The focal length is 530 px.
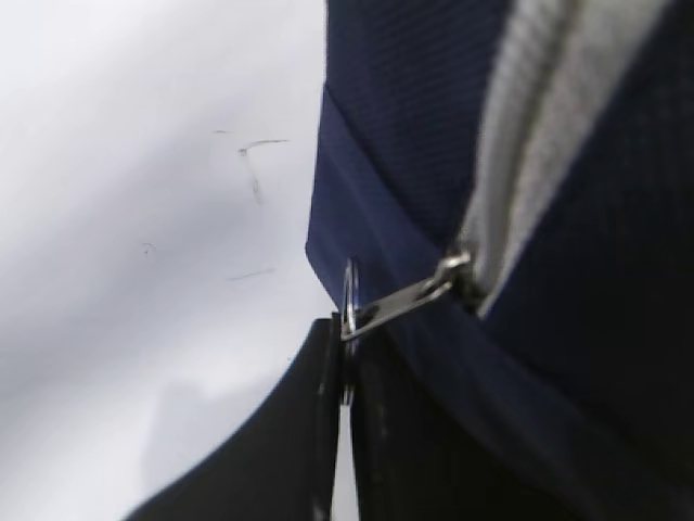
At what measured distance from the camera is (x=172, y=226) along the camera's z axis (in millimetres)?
197

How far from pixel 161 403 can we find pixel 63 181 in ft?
0.33

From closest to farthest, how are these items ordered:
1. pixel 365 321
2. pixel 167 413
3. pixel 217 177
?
pixel 365 321 < pixel 167 413 < pixel 217 177

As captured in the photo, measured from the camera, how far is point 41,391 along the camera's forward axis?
0.552ft

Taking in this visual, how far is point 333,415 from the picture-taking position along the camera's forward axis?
8.6 cm

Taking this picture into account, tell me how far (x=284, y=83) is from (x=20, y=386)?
154mm

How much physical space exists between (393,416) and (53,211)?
0.17m

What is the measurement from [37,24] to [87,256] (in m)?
0.14

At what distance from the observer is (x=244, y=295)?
18.3cm

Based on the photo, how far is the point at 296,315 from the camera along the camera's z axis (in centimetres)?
18.0

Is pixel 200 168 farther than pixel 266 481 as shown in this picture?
Yes

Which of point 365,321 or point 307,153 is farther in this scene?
point 307,153

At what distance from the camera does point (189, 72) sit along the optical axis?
241 millimetres

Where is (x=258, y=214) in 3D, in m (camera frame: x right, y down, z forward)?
(-0.034, -0.010, 0.199)

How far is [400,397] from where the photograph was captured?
84 millimetres

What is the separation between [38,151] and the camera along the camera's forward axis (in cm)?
21.6

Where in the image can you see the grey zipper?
(541,121)

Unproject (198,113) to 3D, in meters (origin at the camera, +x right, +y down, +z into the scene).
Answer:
(-0.064, -0.054, 0.227)
